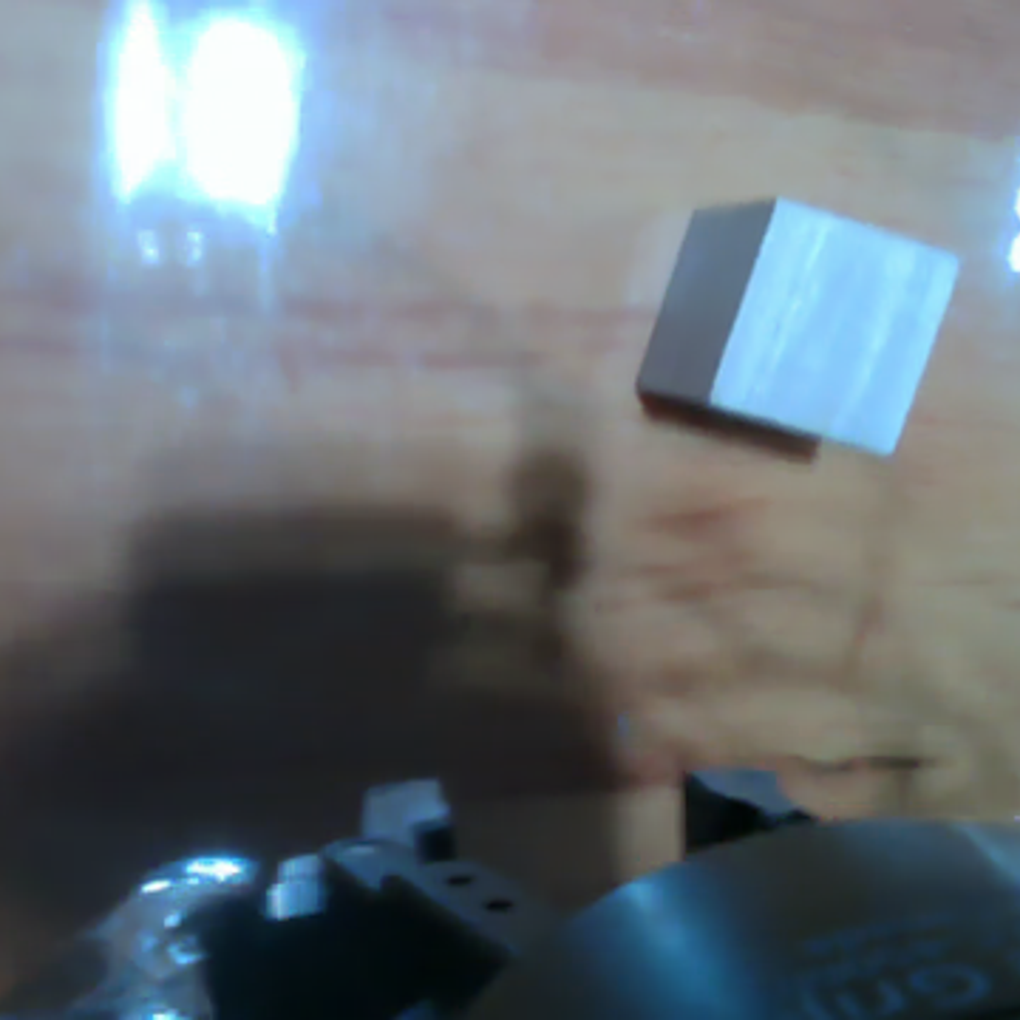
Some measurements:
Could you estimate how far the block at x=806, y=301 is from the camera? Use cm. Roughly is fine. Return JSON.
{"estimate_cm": 36}

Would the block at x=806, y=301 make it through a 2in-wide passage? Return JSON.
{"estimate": false}

